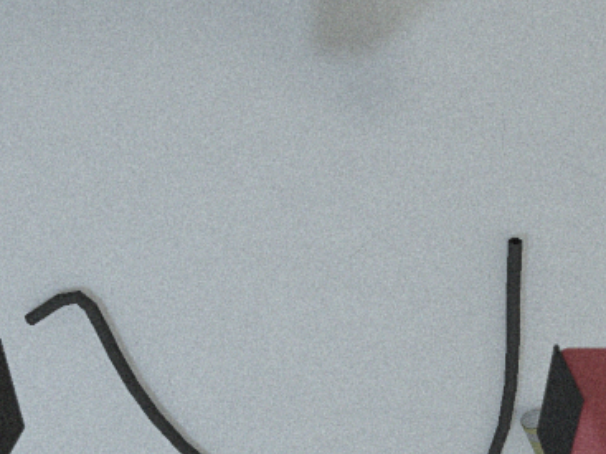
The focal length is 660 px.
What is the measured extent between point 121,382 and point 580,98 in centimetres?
19.9

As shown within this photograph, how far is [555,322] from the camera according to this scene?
9.55 inches

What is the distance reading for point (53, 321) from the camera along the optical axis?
0.840 feet

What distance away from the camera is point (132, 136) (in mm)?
221

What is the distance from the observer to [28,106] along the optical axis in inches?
8.63

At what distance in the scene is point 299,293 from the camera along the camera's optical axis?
0.244 meters

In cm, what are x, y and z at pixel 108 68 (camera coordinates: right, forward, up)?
(-6.1, 21.2, 5.0)

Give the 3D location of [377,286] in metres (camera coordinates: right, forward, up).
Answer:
(0.027, 0.241, -0.022)

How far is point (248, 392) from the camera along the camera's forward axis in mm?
266

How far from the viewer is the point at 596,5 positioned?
19.3 centimetres

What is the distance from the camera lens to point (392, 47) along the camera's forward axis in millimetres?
203

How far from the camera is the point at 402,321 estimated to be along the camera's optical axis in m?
0.246

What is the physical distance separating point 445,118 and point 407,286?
6.4 cm

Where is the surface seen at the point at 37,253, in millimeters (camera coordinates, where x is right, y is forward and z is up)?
(-95, 243, -10)
